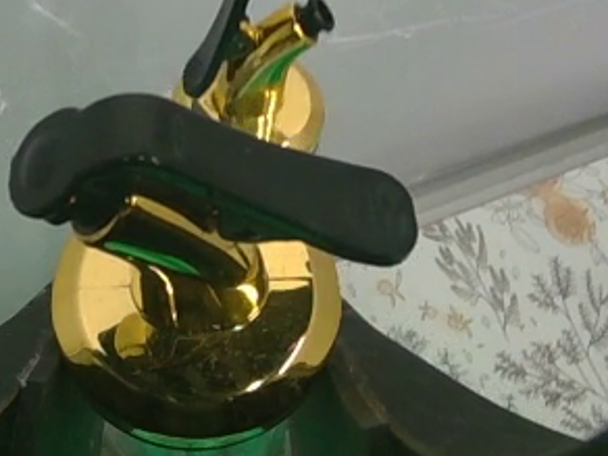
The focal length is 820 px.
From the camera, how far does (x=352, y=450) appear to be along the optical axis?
0.079 meters

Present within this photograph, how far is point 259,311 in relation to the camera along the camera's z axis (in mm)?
108

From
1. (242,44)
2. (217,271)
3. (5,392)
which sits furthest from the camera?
(242,44)

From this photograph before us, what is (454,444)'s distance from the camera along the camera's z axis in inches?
2.82

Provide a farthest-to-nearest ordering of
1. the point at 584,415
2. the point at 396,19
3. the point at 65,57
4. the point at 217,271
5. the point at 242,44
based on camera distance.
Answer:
the point at 584,415
the point at 396,19
the point at 65,57
the point at 242,44
the point at 217,271

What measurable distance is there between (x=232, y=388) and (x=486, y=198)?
0.423 meters

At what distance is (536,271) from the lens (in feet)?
1.599

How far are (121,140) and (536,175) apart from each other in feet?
1.531

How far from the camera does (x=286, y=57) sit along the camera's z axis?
166 millimetres

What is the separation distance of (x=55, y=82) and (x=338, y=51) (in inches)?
5.18

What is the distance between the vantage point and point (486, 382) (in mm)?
452

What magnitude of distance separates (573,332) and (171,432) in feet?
1.334

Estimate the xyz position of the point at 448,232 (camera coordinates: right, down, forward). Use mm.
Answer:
(83, 2, 491)

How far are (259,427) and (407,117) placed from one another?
36.2 cm

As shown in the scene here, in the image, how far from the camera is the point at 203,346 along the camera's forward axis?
0.105 metres

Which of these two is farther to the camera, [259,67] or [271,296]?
[259,67]

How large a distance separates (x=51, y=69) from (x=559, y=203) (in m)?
0.337

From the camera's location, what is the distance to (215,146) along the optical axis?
0.091 m

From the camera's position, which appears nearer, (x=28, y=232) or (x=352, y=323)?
(x=352, y=323)

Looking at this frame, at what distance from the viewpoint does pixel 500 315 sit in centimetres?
47.1

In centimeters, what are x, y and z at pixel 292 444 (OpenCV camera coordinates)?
(-0.2, 3.4, 13.2)

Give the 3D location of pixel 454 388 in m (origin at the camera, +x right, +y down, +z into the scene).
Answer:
(0.016, 0.017, 0.092)

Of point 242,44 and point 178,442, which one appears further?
point 242,44
